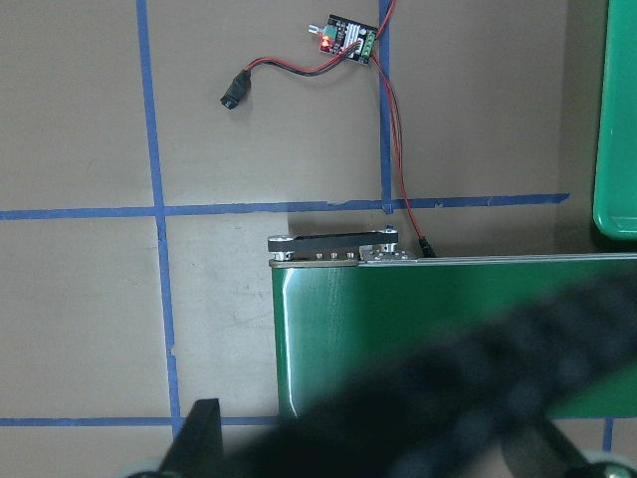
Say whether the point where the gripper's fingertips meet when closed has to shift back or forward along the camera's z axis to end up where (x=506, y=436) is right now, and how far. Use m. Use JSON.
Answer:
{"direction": "back", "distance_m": 0.019}

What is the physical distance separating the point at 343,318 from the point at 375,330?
0.102 ft

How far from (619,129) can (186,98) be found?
0.435m

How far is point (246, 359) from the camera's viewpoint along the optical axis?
510mm

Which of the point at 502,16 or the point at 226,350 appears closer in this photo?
the point at 502,16

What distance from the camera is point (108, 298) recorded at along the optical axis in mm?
505

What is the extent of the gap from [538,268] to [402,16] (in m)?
0.273

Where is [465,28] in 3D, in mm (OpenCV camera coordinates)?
(141, -208, 452)

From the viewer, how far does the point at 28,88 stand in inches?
18.74

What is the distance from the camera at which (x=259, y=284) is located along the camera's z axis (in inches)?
19.57

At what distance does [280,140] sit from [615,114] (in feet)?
1.095

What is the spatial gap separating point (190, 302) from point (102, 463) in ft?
0.738

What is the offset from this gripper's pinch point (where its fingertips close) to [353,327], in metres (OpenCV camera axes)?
(0.018, 0.022, 0.264)

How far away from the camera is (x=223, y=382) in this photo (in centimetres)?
51.5

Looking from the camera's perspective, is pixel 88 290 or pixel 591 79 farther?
pixel 88 290

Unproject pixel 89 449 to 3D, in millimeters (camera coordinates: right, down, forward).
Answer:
(-269, 242, 533)

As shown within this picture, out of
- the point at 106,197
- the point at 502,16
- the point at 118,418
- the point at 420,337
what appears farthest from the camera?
the point at 118,418

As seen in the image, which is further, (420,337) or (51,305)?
(51,305)

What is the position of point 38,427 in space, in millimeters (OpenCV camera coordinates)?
(-327, 216, 532)

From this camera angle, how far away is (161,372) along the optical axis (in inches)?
20.30

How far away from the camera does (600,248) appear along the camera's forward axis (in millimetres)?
479

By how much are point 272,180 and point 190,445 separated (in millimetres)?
381

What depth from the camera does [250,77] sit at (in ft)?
1.527

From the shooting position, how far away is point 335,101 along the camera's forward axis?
46.7cm

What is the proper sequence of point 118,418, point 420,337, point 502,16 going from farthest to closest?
point 118,418, point 502,16, point 420,337

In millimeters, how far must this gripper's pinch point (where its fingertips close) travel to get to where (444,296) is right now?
275

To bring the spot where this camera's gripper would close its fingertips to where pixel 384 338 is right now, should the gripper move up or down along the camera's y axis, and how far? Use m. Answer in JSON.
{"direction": "down", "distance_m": 0.032}
